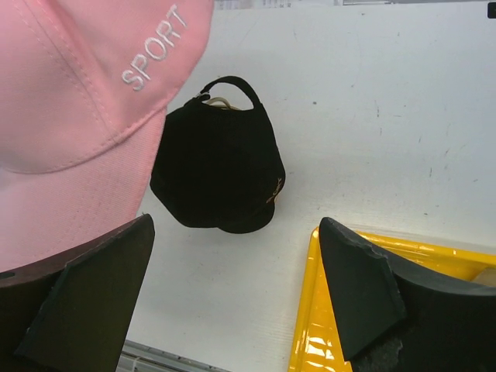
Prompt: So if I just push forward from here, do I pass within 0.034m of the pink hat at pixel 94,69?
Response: no

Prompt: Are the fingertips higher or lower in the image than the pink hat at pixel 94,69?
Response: lower

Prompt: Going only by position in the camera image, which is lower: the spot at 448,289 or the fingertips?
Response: the spot at 448,289

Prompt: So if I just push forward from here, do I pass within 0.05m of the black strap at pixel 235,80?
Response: no

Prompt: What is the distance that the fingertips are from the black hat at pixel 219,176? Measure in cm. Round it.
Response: approx. 19cm

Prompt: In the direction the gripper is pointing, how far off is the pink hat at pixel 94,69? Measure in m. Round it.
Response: approx. 0.05m

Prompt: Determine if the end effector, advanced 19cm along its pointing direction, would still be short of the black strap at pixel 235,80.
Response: yes

